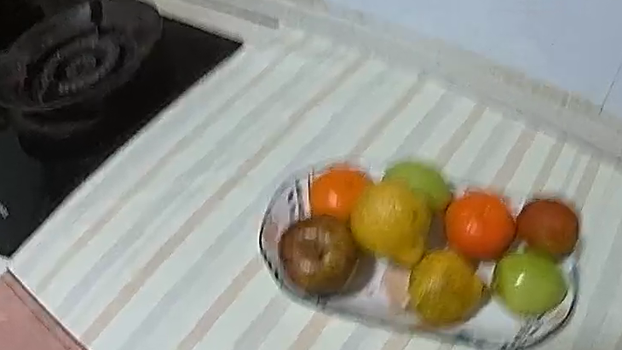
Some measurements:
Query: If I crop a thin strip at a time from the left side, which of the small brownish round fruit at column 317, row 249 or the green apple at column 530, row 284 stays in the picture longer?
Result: the green apple
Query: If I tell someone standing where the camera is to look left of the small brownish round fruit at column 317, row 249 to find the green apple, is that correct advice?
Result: no
